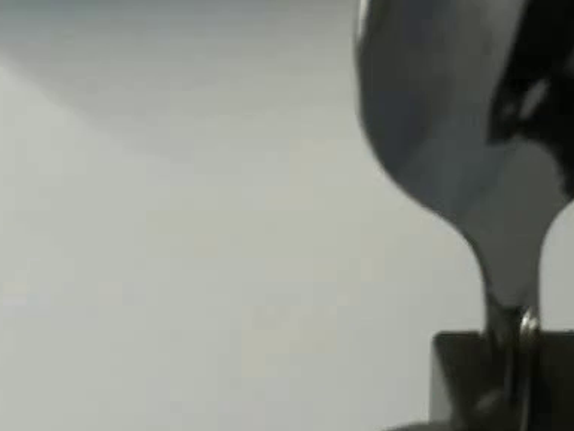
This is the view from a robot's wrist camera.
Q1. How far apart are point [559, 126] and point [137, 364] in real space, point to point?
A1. Going straight from point [559, 126] to point [137, 364] covers 40.1 cm.

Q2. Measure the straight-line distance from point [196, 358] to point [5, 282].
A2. Measured in 3D, the distance from point [196, 358] to point [5, 282] is 9.6 cm.

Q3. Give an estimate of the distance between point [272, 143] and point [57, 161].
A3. Taking depth into account, point [272, 143] and point [57, 161] are 9.3 cm apart.

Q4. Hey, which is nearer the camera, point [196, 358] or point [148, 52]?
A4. Looking at point [196, 358] and point [148, 52], the camera sits closer to point [148, 52].

